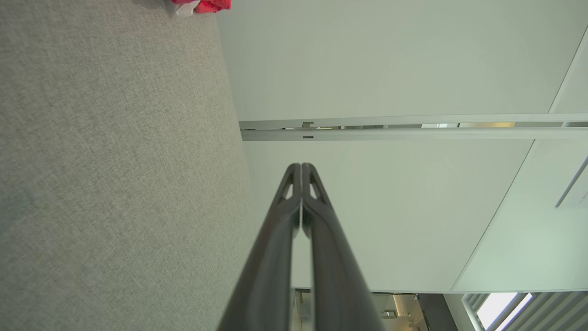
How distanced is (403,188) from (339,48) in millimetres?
538

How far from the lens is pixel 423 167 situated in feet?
2.523

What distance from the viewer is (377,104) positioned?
2.207ft

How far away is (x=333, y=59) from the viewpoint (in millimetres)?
621

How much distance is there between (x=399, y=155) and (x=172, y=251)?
0.725 meters

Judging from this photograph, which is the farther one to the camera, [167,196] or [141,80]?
[167,196]

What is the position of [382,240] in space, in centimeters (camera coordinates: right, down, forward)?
(38.1, 35.5, 96.0)

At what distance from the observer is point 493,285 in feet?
3.476

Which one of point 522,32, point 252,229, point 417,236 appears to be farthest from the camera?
point 417,236

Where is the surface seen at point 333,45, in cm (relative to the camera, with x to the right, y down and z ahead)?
(10.5, -30.5, 60.2)

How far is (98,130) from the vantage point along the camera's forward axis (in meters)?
0.151

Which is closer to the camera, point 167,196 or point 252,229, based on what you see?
point 167,196

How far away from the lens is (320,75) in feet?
2.119

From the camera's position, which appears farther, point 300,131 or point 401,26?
point 300,131

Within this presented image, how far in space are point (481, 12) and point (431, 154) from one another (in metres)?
0.411

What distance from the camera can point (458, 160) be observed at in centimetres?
74.4

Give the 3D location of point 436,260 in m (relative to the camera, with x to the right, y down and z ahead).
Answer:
(0.639, 0.463, 0.992)

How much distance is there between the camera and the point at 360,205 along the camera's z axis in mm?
876

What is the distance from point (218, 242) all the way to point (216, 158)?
0.118m

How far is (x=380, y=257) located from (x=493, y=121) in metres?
0.701

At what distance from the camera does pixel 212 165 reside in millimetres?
305

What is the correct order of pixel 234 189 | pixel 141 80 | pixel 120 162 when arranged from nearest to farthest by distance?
pixel 120 162 < pixel 141 80 < pixel 234 189

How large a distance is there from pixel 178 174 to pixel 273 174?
611 millimetres
